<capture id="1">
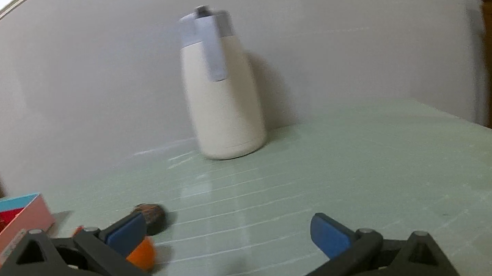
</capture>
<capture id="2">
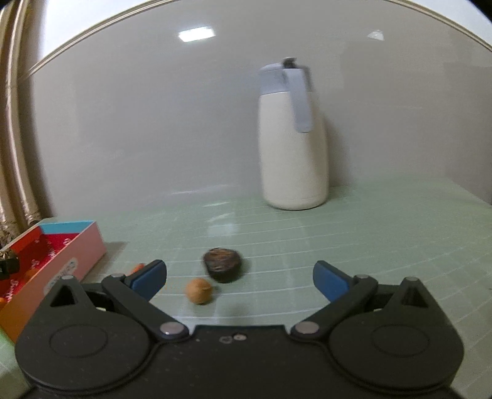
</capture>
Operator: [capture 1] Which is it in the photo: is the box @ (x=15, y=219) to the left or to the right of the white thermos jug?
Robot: left
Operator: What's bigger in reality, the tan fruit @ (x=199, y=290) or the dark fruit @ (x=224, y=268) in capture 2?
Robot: the dark fruit
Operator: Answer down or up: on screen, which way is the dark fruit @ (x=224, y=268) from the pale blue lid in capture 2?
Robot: down
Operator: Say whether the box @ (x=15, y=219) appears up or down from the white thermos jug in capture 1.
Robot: down
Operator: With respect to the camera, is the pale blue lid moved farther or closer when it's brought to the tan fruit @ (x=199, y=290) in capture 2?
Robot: closer
